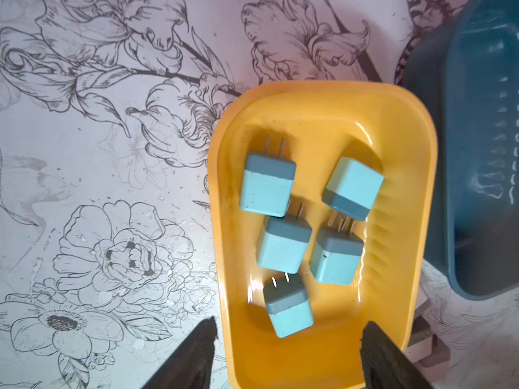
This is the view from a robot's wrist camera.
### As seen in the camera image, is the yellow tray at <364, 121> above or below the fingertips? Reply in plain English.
The yellow tray at <364, 121> appears above the fingertips in the camera image.

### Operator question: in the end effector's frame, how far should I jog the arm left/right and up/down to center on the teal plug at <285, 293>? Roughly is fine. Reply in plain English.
It's 0.01 meters left and 0.08 meters down in the gripper's frame.

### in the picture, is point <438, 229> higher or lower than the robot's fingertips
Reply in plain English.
Point <438, 229> is higher in the picture.

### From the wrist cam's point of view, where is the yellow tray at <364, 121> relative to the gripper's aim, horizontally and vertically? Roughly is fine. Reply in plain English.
Adjust 0.07 meters right and 0.05 meters up.

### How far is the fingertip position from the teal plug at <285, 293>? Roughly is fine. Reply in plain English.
It's 0.13 meters.

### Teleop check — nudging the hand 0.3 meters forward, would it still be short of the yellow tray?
no

